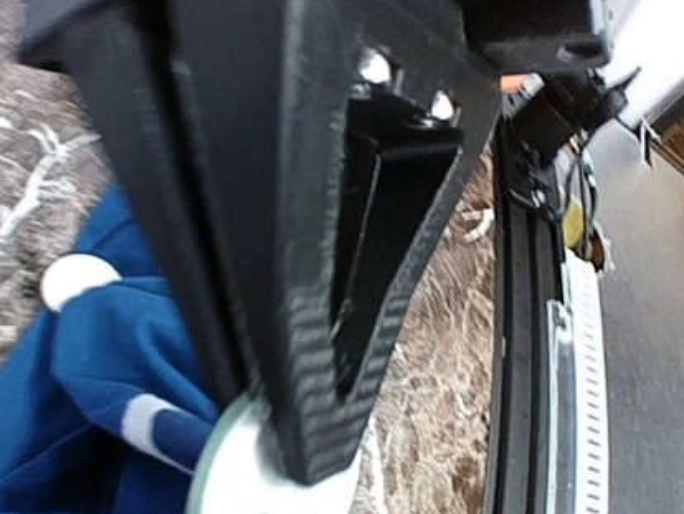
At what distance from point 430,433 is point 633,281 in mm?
332

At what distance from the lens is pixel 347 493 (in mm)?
94

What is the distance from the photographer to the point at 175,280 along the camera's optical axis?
0.263 ft

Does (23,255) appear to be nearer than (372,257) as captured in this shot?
No

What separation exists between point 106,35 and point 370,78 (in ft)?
0.124

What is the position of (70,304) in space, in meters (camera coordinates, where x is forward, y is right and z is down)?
(0.255, -0.132, 0.023)

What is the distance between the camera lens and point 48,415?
0.757 ft

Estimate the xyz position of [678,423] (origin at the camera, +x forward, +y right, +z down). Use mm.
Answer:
(468, 329, 154)

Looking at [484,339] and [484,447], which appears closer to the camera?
[484,447]

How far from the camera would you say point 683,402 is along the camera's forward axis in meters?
0.488

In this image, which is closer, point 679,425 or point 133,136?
point 133,136

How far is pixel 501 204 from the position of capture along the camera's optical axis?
498mm

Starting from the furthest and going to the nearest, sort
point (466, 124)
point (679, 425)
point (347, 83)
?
point (679, 425) → point (466, 124) → point (347, 83)

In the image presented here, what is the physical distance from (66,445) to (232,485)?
18.9cm

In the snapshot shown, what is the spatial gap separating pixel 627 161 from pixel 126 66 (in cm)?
75.0

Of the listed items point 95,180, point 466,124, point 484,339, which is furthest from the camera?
point 484,339

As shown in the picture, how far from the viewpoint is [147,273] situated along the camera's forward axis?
29.6 centimetres

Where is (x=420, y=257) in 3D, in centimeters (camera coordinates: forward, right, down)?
(9.8, 1.4, 0.0)

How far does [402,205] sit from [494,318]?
34.2 centimetres

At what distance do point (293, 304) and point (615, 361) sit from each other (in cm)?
47.3

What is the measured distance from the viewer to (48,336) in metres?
0.253

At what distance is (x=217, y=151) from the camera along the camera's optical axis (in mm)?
67

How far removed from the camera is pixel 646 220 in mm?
631
